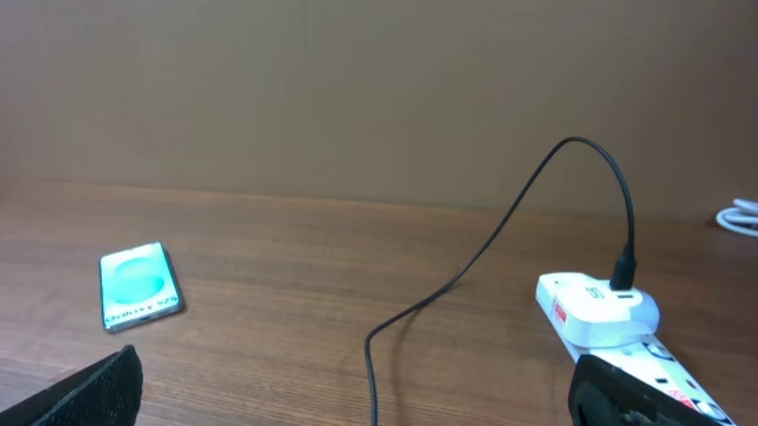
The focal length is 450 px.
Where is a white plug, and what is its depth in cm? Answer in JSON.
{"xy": [600, 316], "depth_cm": 31.6}
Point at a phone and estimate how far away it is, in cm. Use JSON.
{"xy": [142, 297], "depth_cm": 42.8}
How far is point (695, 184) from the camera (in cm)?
54.1
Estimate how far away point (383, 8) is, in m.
0.535
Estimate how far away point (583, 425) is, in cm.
9.0
